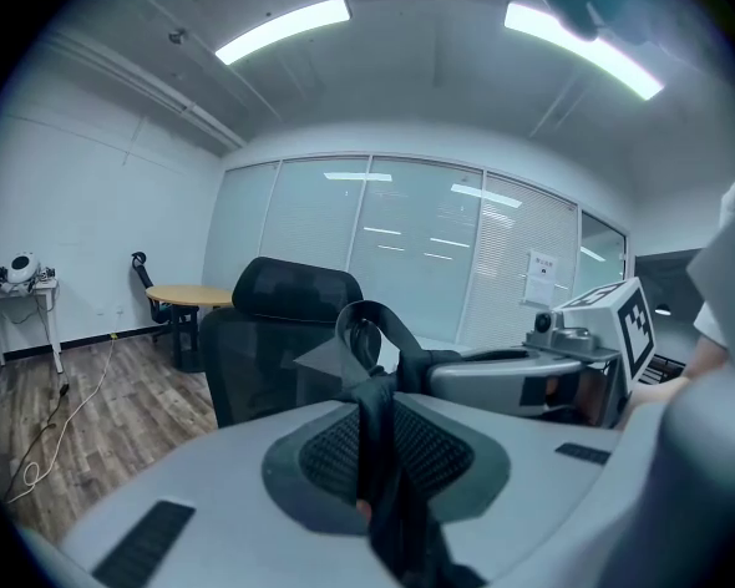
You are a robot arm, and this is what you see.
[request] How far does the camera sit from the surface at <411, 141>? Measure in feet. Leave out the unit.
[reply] 5
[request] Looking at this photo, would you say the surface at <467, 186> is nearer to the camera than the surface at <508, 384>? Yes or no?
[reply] no
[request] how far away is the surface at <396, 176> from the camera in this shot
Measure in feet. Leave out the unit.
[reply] 5
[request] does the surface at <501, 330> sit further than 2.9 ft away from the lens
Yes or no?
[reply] yes
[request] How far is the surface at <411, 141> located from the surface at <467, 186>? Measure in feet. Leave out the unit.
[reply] 2
